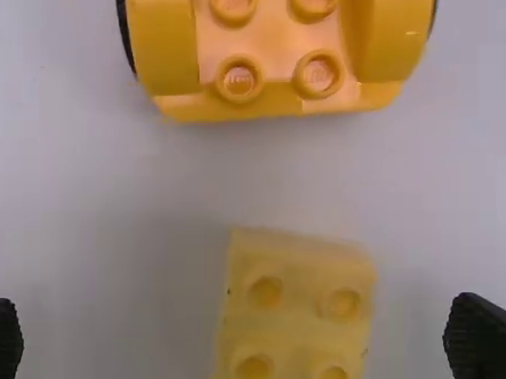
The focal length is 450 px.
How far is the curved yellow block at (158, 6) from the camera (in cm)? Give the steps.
True size ≈ 1.1 cm
Opposite edges: (127, 9), (192, 4)
Size in pixels = sqrt((192 - 127)^2 + (9 - 4)^2) = 65 px
Depth = focal length * true size / size in pixels = 450 * 1.1 / 65 = 7.6 cm
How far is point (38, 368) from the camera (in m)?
0.11
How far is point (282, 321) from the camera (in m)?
0.09
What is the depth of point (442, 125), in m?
0.11
